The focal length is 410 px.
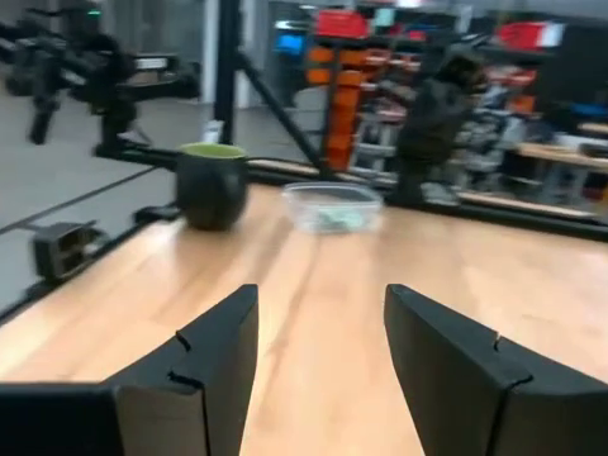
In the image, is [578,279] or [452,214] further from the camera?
[452,214]

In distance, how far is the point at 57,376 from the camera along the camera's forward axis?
0.917 ft

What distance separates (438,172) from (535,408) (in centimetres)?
74.0

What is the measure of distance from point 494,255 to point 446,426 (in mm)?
581

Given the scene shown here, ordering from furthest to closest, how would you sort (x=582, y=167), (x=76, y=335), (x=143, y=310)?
1. (x=582, y=167)
2. (x=143, y=310)
3. (x=76, y=335)

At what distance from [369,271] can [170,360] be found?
1.461 ft

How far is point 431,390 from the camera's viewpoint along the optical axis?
8.2cm

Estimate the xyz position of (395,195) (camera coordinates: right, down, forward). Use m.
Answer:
(0.164, -0.058, 0.756)

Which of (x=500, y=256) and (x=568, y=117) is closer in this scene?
(x=500, y=256)

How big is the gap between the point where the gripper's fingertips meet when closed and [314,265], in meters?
0.382

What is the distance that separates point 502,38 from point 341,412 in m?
2.283

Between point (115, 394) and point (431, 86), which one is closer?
point (115, 394)

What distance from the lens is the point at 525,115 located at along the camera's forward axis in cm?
210.3

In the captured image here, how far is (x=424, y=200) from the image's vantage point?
2.462ft

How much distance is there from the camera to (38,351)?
0.975 ft

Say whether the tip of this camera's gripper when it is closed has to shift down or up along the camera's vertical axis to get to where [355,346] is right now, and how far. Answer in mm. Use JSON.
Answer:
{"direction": "down", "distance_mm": 84}

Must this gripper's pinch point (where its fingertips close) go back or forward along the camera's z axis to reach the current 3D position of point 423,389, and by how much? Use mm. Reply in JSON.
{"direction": "back", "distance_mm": 24}

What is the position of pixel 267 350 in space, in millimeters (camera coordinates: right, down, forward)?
(-30, 101, 340)

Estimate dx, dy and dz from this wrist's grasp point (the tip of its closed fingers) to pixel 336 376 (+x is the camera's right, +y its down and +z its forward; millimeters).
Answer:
(21, 98, 216)

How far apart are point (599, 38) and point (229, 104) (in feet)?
14.127

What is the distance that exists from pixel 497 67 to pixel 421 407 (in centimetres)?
232.2

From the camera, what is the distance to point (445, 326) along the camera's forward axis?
0.268ft

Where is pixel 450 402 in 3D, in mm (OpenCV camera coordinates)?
(26, 31, 75)

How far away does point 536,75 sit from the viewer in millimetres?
2062

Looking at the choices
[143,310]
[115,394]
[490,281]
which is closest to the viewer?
[115,394]

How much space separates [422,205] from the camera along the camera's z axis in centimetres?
75.2

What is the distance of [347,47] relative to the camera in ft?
9.190
